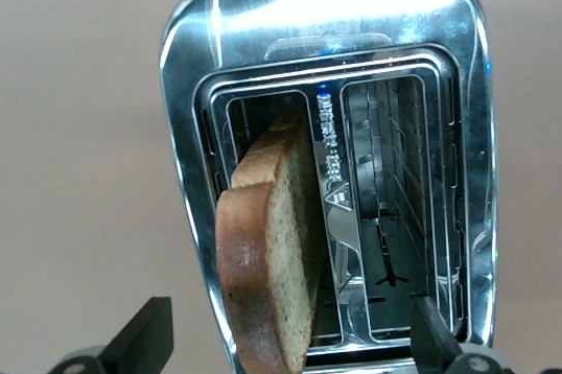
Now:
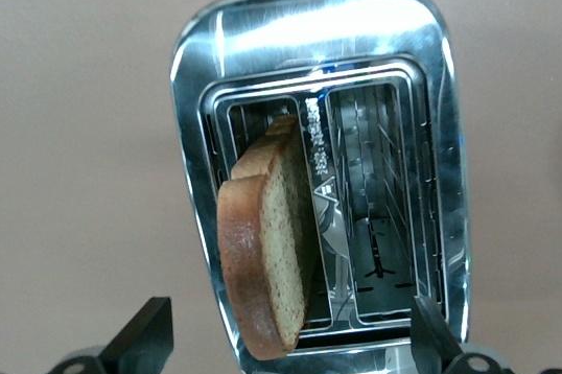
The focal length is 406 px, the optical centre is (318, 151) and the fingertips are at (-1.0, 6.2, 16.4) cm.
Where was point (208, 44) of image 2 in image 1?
[203, 28]
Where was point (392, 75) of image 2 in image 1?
[417, 67]
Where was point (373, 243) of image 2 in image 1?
[383, 247]
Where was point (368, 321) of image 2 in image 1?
[382, 338]
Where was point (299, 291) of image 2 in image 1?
[306, 306]
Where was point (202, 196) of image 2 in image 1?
[198, 203]
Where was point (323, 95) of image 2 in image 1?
[337, 90]
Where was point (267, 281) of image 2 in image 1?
[273, 308]
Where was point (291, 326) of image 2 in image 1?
[299, 349]
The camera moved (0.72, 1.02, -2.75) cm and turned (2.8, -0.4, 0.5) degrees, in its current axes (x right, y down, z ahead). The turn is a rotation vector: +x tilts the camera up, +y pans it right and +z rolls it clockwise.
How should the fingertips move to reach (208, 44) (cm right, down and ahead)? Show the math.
In image 1: (203, 28)
Lens distortion: small
Corrected for the turn = (203, 28) rotated by (-2.8, 0.4, -0.5) degrees = (207, 51)
Disparity in y = 51 - 44 = 7 px, too small to triangulate
Estimated depth: about 20.2 cm
Right of the camera = (x - centre x) * depth / focal length = (208 - 318) * 20.2 / 406 = -5.5 cm
Down from the camera = (y - centre y) * depth / focal length = (44 - 151) * 20.2 / 406 = -5.3 cm
From the fingertips = (right, down, depth) - fingertips = (-5.5, -5.3, 20.2) - (-1.0, 6.2, 16.4) = (-4.5, -11.5, 3.8) cm
Between the fingers? no
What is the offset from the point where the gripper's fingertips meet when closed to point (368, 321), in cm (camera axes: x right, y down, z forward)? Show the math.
In image 1: (382, 338)
Lens distortion: small
Corrected for the turn = (382, 338) rotated by (-2.8, 0.4, -0.5) degrees = (388, 362)
Disparity in y = 362 - 321 = 41 px
Pixels from centre = 362 - 151 = 211 px
Depth = (focal length * move down - pixels from centre * move ahead) / disparity = (406 * 1.02 - 211 * (-2.75)) / 41 = (414.12 - (-580.25)) / 41 = 994.37 / 41 = 24.3 cm
Right of the camera = (x - centre x) * depth / focal length = (368 - 318) * 24.3 / 406 = 3.0 cm
Down from the camera = (y - centre y) * depth / focal length = (321 - 151) * 24.3 / 406 = 10.2 cm
From the fingertips = (right, down, depth) - fingertips = (3.0, 10.2, 24.3) - (-1.0, 6.2, 16.4) = (4.0, 4.0, 7.9) cm
Between the fingers? no
